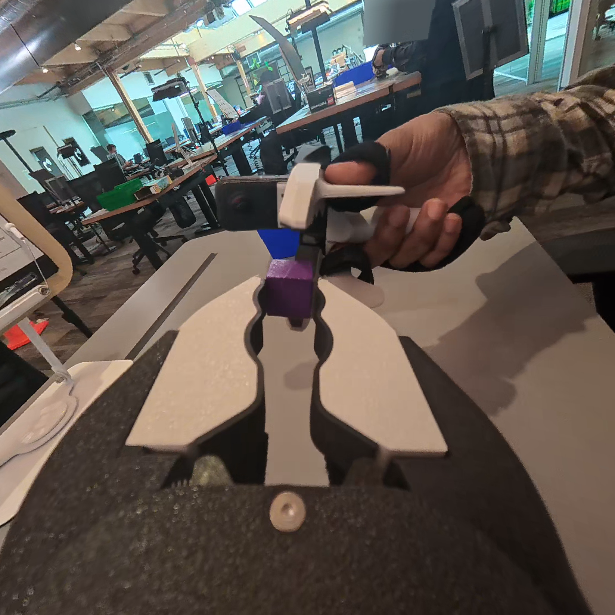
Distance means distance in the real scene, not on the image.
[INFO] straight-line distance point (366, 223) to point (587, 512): 22 centimeters.
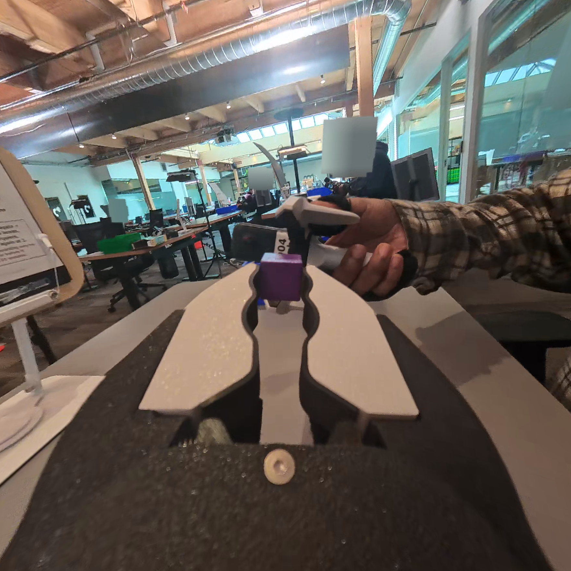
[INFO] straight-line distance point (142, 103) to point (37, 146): 234 centimeters.
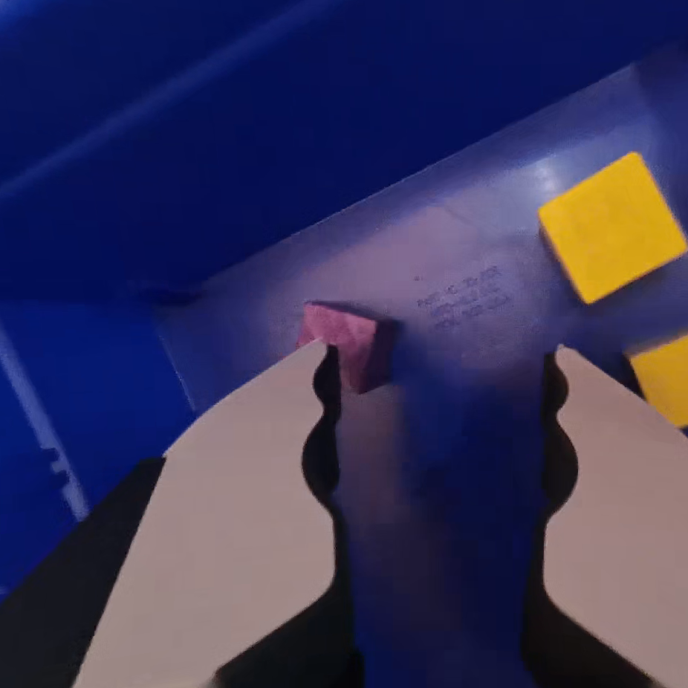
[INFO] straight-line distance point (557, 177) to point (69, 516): 15 centimeters.
